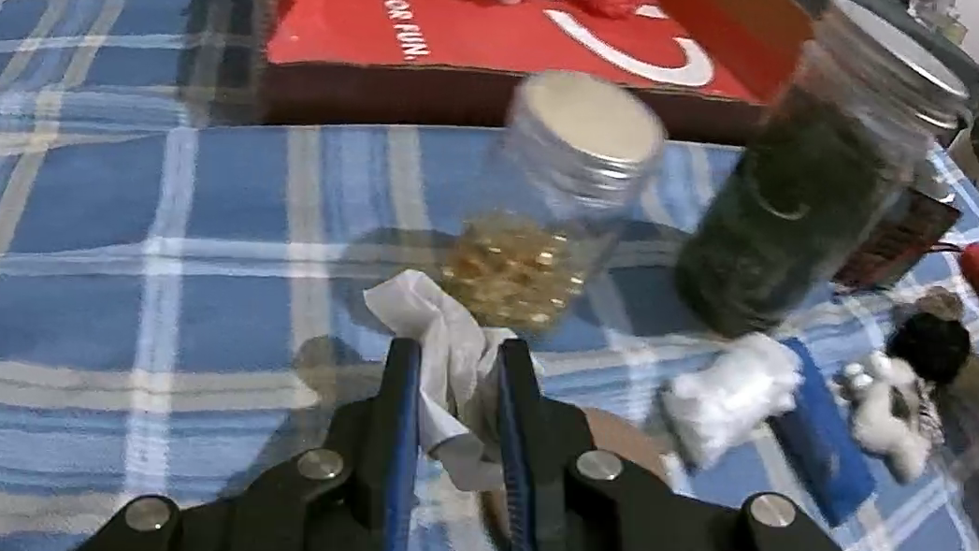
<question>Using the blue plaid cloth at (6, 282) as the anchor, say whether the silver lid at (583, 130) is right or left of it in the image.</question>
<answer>right</answer>
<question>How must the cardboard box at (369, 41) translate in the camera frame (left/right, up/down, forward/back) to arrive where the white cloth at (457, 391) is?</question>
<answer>right: 0.045 m, down: 0.126 m, back: 0.163 m</answer>
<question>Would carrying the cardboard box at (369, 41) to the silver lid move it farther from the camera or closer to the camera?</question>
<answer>closer</answer>
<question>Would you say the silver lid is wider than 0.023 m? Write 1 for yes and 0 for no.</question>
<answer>1</answer>
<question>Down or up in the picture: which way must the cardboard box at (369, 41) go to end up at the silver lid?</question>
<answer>down</answer>
